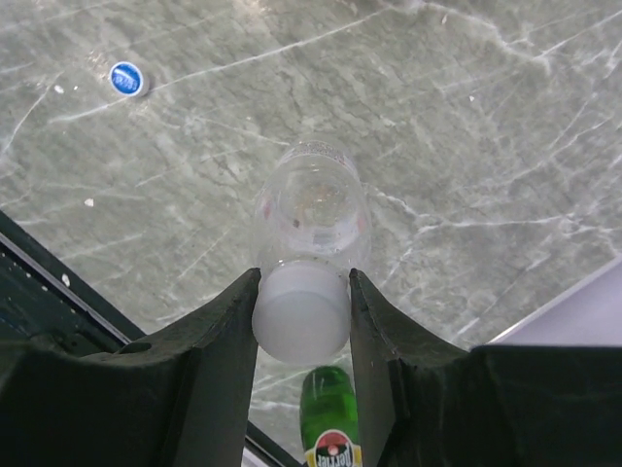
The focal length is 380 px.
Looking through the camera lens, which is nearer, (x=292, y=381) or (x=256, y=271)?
(x=256, y=271)

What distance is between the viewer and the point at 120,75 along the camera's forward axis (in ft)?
1.128

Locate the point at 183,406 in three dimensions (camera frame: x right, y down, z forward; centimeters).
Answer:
(-2.2, 2.9, 6.3)

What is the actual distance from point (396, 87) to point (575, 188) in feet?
0.759

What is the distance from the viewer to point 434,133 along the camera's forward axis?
383mm

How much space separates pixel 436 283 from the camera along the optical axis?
17.36 inches

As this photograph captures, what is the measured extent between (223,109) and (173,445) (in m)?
0.338

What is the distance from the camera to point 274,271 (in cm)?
13.0

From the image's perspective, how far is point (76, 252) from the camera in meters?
0.398

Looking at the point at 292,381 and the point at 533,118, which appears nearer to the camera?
the point at 533,118

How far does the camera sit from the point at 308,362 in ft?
0.426

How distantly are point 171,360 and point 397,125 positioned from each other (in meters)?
0.354

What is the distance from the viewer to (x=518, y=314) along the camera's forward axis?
0.464 metres

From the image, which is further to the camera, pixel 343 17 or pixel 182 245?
pixel 182 245

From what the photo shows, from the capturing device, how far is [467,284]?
44.5 cm

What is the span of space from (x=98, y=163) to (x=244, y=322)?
33.6cm

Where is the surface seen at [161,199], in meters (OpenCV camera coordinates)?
(-0.158, -0.032, 0.385)
